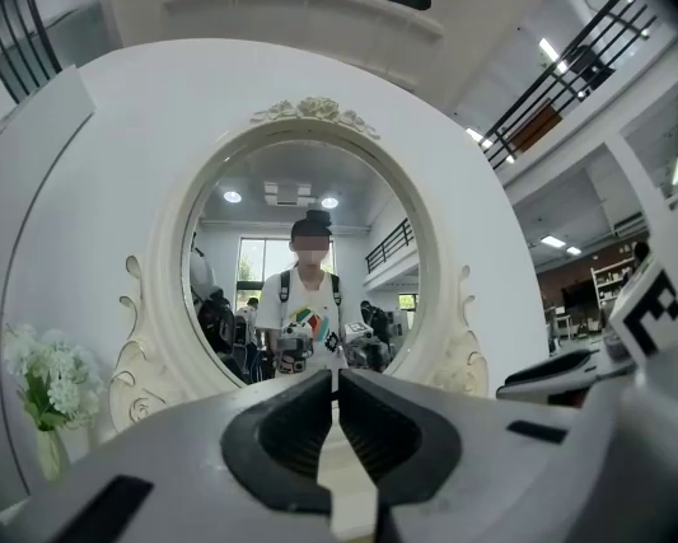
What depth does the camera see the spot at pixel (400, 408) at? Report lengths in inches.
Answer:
2.4 inches.
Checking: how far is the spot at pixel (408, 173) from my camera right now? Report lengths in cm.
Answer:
39.4 centimetres.
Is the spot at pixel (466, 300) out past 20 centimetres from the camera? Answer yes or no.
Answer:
Yes.
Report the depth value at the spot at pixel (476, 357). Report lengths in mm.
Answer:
315 millimetres.
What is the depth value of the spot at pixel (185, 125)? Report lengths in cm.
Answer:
30.8 centimetres.
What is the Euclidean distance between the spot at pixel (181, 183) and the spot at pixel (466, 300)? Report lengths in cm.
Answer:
57.4 centimetres.
